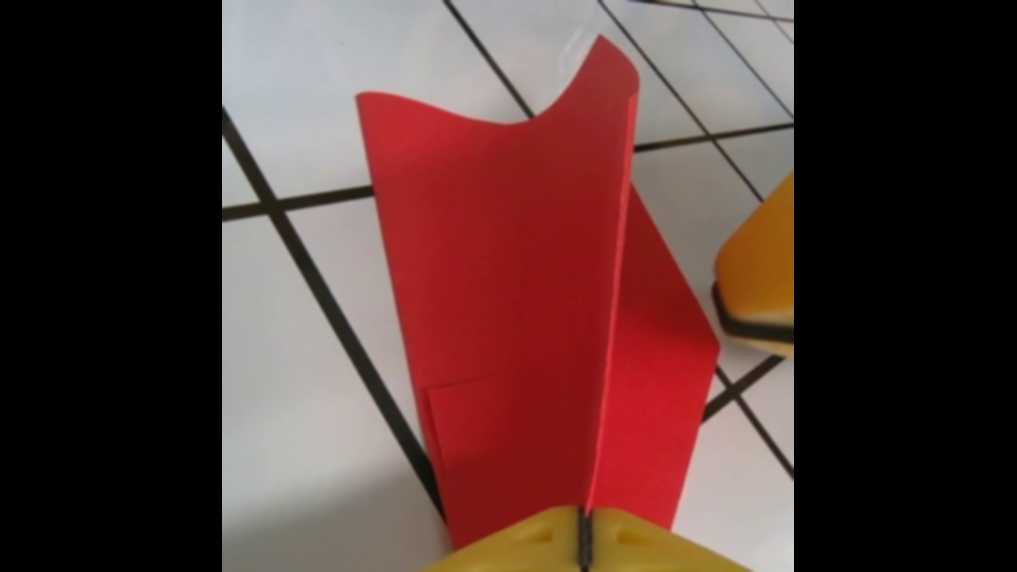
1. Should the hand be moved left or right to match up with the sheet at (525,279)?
left
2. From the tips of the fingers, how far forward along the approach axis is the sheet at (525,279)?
about 0.075 m
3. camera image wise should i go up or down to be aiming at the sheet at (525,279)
up
